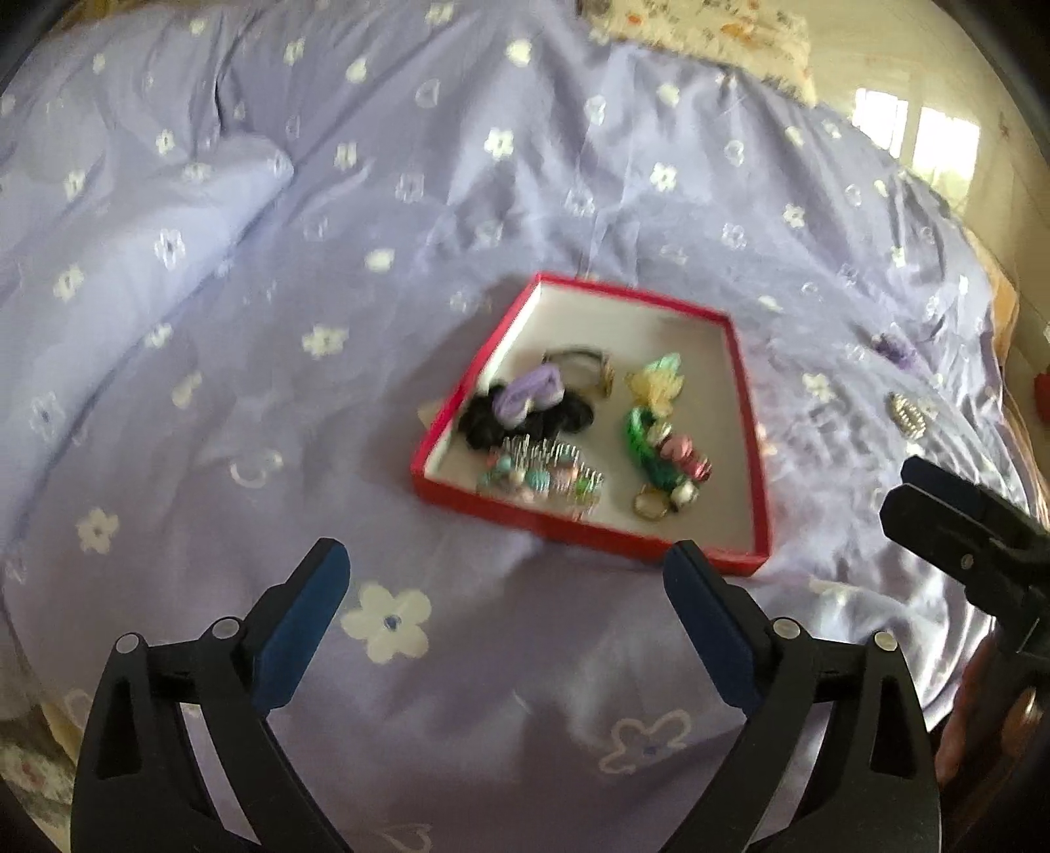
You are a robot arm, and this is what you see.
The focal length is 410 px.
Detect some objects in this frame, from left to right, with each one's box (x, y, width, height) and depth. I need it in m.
red and white box: [411, 274, 360, 301]; 0.229 m
black hair scrunchie: [457, 383, 138, 67]; 0.262 m
beaded bracelet: [478, 435, 126, 81]; 0.238 m
purple hair tie: [493, 364, 71, 66]; 0.267 m
green hair tie: [625, 406, 63, 88]; 0.244 m
gold ring: [633, 484, 38, 38]; 0.239 m

